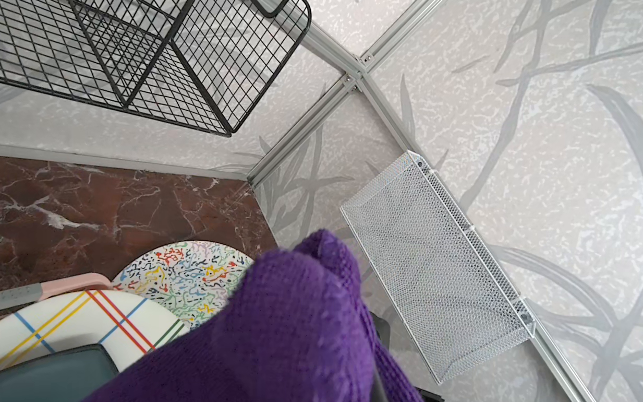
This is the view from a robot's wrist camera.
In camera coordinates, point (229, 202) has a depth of 799 mm.
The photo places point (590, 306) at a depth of 587 mm.
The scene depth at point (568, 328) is 604 mm.
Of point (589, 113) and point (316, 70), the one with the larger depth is point (316, 70).
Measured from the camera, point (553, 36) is 613 mm away.
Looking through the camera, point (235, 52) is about 601 mm away.
